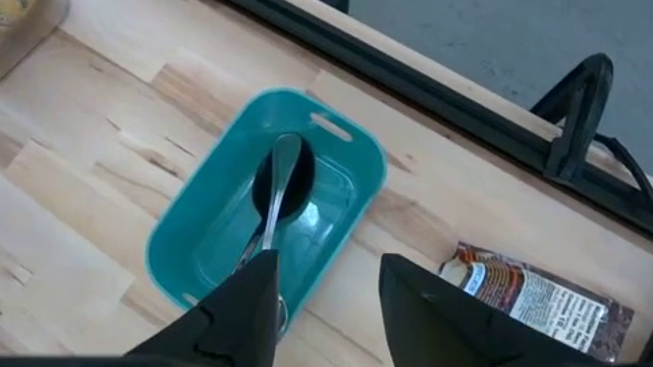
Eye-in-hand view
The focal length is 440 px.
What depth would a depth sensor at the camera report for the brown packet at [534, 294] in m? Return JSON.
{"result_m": 0.311}
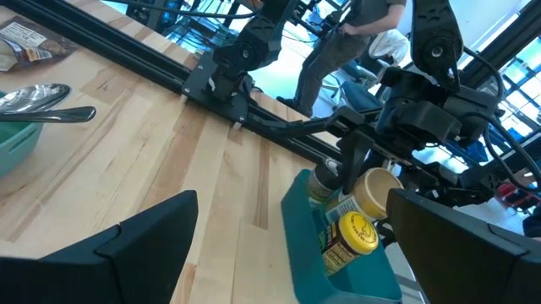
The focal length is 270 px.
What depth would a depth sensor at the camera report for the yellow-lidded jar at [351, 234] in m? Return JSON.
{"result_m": 0.304}
